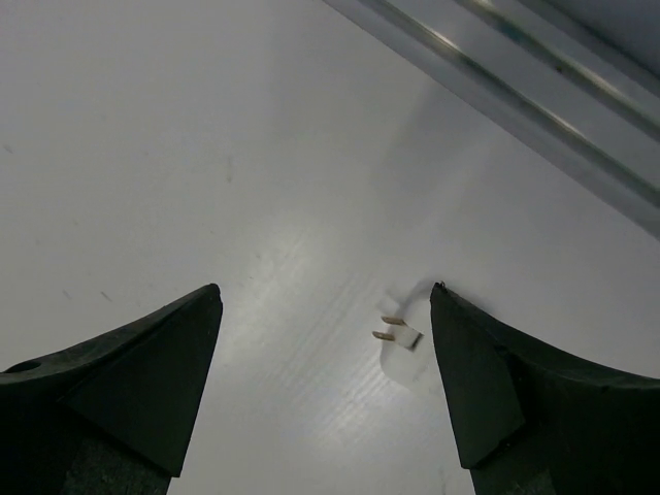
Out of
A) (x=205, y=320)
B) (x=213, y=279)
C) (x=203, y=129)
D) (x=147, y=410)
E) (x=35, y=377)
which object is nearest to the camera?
(x=35, y=377)

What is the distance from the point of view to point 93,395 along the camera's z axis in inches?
2.92

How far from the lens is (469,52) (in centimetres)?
23.9

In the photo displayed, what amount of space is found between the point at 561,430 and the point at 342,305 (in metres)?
0.227

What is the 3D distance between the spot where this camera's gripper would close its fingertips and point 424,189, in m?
0.136

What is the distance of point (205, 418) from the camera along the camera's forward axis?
32.8 cm

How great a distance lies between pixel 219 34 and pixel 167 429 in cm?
24.3

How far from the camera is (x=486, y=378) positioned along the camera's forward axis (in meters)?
0.092

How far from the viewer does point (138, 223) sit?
11.83 inches

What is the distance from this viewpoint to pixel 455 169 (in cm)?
25.2

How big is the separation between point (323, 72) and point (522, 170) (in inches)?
5.40

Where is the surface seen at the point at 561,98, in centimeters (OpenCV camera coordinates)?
(13.1, -8.6, 23.6)

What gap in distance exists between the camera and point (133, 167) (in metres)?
0.292

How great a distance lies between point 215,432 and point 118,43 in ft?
0.985

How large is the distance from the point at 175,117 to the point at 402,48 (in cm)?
15.7

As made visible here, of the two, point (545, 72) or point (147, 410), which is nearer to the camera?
point (147, 410)

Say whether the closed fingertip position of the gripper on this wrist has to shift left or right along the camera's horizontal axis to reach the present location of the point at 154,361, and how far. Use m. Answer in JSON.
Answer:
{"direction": "left", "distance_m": 0.039}

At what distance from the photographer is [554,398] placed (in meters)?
0.063

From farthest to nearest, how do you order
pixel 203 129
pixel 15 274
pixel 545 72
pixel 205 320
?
1. pixel 15 274
2. pixel 203 129
3. pixel 545 72
4. pixel 205 320

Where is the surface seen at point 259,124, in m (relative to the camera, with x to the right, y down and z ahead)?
(-0.052, -0.080, 0.268)

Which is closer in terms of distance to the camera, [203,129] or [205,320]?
[205,320]

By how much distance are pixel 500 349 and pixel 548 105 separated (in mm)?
203

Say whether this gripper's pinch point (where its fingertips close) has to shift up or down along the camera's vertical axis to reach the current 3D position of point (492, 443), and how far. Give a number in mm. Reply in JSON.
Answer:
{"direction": "down", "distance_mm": 25}

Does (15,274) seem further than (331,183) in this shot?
Yes

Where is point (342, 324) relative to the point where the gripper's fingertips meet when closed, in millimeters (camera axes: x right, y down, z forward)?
(9, 37, 139)

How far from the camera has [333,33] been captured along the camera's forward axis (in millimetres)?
248

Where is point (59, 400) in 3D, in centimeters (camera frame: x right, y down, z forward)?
(-4.5, 2.5, 6.5)
